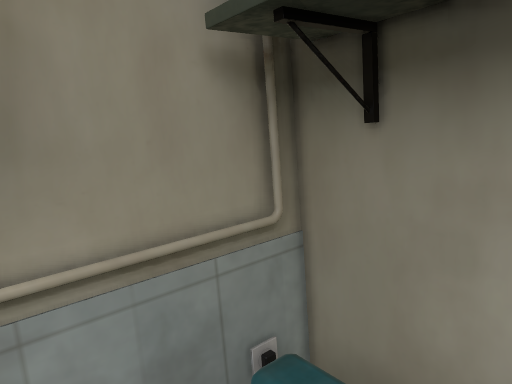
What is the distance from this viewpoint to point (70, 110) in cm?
66.9

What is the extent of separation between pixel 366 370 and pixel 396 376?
87 millimetres

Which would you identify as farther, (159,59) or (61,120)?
(159,59)

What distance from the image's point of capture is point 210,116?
0.845 metres

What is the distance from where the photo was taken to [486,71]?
636 millimetres

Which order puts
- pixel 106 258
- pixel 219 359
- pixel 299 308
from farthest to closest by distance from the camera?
pixel 299 308, pixel 219 359, pixel 106 258

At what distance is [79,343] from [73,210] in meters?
0.248

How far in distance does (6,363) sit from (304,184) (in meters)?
0.729

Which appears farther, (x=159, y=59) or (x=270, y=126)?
(x=270, y=126)

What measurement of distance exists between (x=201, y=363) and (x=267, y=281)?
249 mm

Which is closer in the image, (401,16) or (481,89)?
(481,89)

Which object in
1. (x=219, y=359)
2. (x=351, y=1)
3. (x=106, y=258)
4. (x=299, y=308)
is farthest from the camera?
(x=299, y=308)

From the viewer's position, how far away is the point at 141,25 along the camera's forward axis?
0.733 m

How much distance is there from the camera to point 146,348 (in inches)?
31.13

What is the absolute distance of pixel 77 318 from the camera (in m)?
0.700

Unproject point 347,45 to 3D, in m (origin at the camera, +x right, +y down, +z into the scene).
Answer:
(0.201, -0.321, 0.839)

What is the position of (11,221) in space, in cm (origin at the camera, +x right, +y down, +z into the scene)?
(-40.2, 4.8, 62.8)

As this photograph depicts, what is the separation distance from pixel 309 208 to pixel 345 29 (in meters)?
0.455

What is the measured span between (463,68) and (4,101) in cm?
76.5

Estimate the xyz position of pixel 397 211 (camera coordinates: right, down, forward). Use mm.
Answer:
(300, 41, 810)

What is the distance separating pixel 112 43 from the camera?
703 mm

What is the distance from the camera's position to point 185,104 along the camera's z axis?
805mm

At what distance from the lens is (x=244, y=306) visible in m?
0.944
